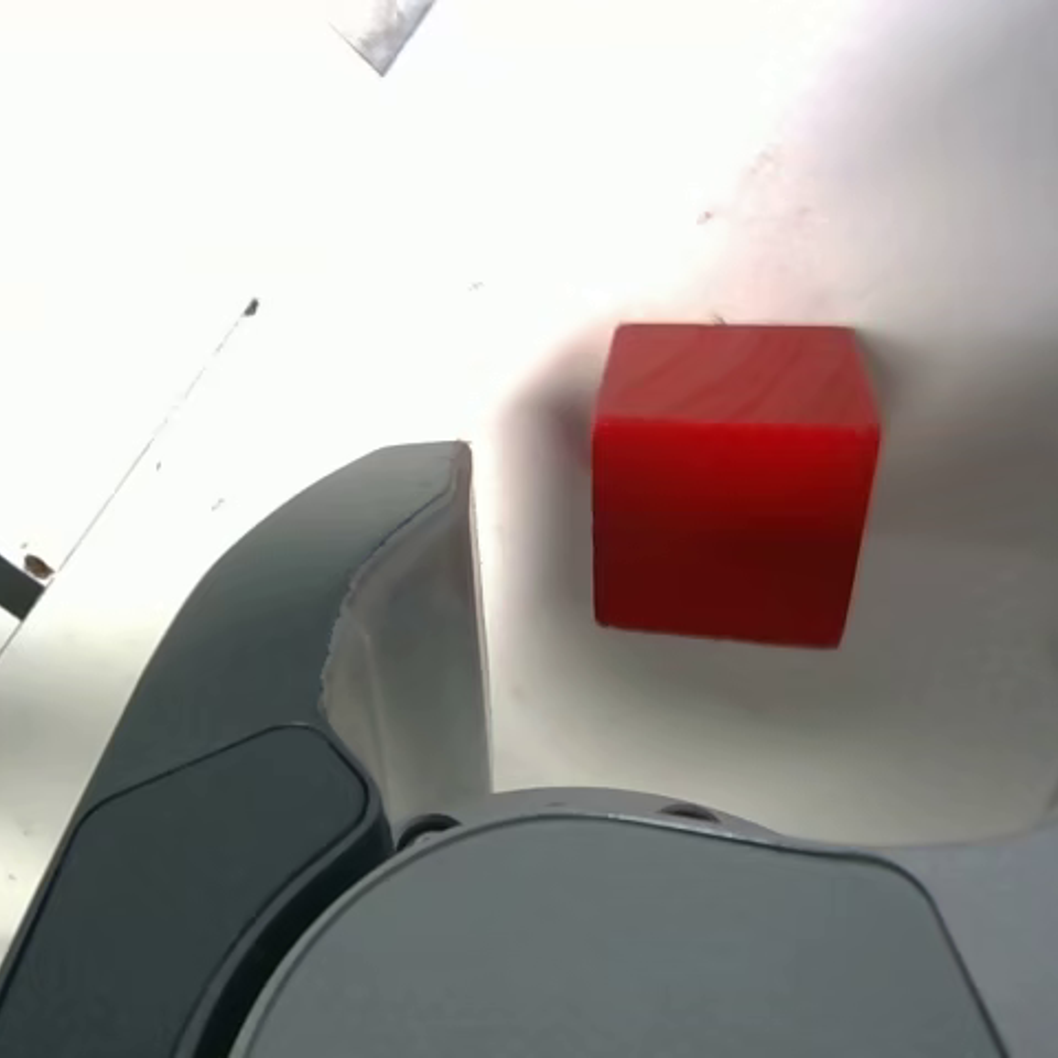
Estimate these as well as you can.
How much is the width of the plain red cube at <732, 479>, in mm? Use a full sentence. The plain red cube at <732, 479> has a width of 39 millimeters.
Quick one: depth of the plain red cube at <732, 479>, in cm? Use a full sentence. The plain red cube at <732, 479> is at a depth of 12.4 centimeters.
